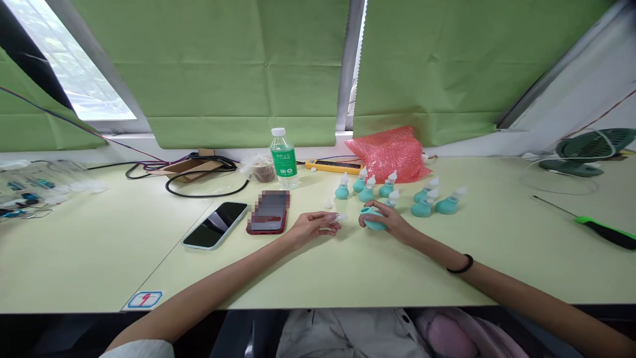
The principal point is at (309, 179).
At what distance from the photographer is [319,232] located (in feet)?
1.033

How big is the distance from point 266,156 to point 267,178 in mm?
91

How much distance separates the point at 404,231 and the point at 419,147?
0.410 metres

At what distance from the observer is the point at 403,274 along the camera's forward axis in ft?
0.864

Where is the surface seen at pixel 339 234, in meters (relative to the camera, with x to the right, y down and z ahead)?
(0.064, 0.154, 0.335)

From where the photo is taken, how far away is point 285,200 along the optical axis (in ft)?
1.372

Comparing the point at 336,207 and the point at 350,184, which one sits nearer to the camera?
the point at 336,207

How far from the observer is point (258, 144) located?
0.635 metres

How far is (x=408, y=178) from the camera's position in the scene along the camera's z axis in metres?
0.510

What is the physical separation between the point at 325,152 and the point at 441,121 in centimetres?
45.6

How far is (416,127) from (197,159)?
0.863 m

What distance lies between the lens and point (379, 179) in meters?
0.501

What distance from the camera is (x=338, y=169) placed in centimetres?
54.9

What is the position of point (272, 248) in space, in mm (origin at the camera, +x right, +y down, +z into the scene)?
(-61, 150, 259)

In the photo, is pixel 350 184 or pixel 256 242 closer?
pixel 256 242

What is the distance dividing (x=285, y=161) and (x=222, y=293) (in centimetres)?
33.9

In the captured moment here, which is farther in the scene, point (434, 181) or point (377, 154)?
point (377, 154)

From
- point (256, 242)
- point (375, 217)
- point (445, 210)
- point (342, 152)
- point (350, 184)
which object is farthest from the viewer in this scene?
point (342, 152)

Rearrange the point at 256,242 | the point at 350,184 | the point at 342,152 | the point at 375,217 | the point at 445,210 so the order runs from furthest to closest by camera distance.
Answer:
1. the point at 342,152
2. the point at 350,184
3. the point at 445,210
4. the point at 256,242
5. the point at 375,217

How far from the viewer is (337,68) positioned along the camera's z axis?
0.499 m

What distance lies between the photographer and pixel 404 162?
1.629ft

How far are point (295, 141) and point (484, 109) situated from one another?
2.448ft

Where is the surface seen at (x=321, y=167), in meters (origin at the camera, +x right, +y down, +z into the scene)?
(0.043, -0.059, 0.578)
